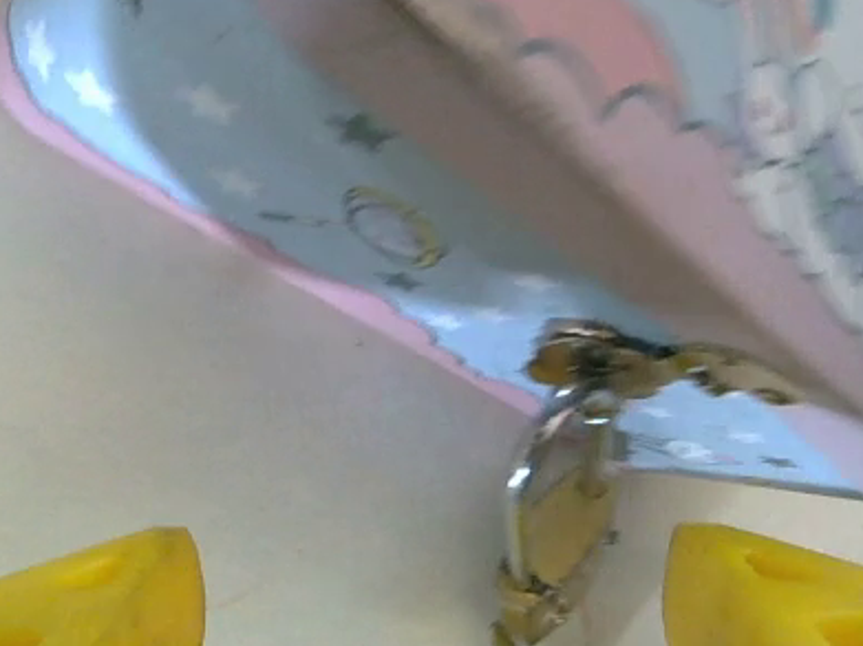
Find the gripper displacement, left-right and up-down in the camera view, that aligns it with the box located at x=771, y=51.
0.039 m right, 0.048 m up
Which way, and how far, should the hand shift sideways to be centered on the padlock located at x=561, y=492?
0.023 m right
By how much should the gripper move forward to bring its tips level with the padlock located at x=561, y=492?
0.052 m
